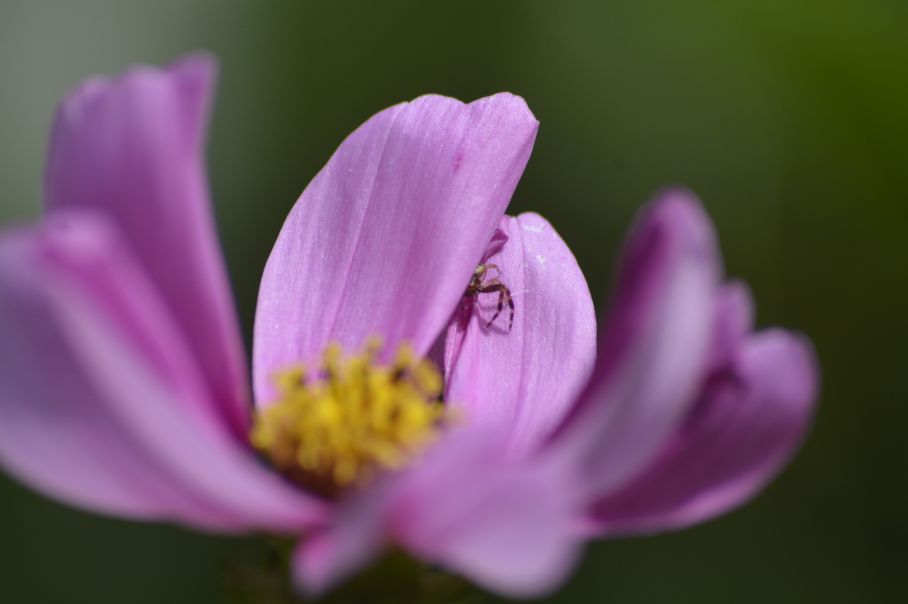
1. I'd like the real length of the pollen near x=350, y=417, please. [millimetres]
About 15 mm
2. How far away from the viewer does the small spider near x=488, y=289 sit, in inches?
About 4.9 in
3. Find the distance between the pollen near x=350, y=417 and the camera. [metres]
About 0.109 m
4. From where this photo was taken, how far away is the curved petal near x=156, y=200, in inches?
About 3.9 in
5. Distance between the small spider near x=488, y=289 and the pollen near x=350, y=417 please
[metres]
About 0.022 m
